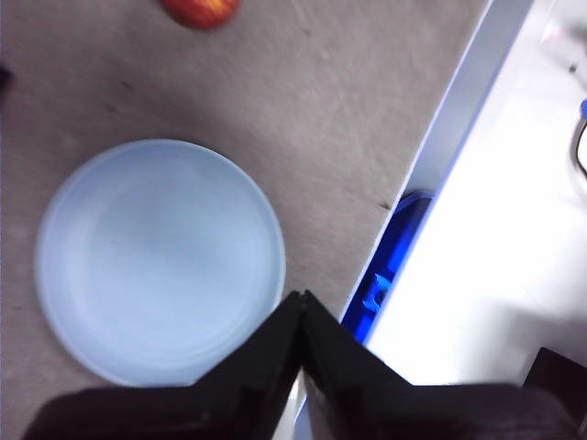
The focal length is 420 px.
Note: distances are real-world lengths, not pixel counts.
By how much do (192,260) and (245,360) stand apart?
0.275 metres

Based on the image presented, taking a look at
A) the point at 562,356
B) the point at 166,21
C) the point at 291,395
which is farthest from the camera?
the point at 166,21

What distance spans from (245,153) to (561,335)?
0.982 ft

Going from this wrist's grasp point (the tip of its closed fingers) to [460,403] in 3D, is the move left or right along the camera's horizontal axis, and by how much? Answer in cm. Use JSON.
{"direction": "right", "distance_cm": 2.0}

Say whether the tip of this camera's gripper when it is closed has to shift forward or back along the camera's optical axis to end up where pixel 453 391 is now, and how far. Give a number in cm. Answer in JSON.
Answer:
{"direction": "back", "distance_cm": 6.8}

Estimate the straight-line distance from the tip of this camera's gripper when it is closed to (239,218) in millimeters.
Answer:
233

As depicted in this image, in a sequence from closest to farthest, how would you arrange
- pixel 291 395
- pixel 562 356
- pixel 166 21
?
pixel 291 395, pixel 562 356, pixel 166 21

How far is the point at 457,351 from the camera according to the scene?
13.45 inches

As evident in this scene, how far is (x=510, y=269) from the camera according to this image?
1.128 ft

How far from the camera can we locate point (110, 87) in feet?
1.194

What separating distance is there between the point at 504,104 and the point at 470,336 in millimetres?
196

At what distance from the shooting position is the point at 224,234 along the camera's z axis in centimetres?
35.0

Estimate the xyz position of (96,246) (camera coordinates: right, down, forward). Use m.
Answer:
(-0.172, 0.022, 0.354)

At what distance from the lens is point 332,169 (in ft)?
1.162

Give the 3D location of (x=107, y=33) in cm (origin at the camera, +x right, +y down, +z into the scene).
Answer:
(-16.8, -16.4, 36.5)

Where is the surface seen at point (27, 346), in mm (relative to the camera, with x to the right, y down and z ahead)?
(-234, 109, 359)

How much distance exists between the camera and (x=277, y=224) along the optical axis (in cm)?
33.5

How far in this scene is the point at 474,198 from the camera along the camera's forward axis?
0.350 meters

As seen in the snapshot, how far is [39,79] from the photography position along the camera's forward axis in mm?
367

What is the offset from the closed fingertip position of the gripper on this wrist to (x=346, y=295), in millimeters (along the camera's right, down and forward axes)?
(37, 33, 226)

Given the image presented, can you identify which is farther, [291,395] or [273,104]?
[273,104]

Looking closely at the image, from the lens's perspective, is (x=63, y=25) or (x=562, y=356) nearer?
(x=562, y=356)

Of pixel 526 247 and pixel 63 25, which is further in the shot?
pixel 63 25

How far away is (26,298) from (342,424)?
38.2 cm

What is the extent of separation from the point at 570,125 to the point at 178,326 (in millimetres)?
366

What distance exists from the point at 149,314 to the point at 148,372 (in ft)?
0.150

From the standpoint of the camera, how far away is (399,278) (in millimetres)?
350
